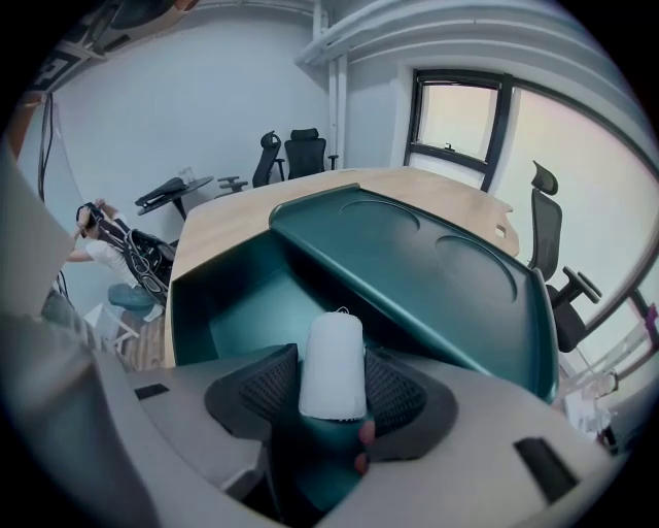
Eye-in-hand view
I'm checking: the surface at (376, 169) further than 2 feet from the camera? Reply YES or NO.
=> YES
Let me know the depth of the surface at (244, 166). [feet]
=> about 4.9 feet
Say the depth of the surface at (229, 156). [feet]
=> about 4.3 feet
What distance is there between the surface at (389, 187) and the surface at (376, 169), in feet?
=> about 1.2 feet
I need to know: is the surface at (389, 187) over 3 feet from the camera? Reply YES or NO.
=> NO
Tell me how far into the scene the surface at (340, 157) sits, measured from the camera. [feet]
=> about 5.7 feet
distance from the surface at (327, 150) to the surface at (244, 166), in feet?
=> about 3.5 feet
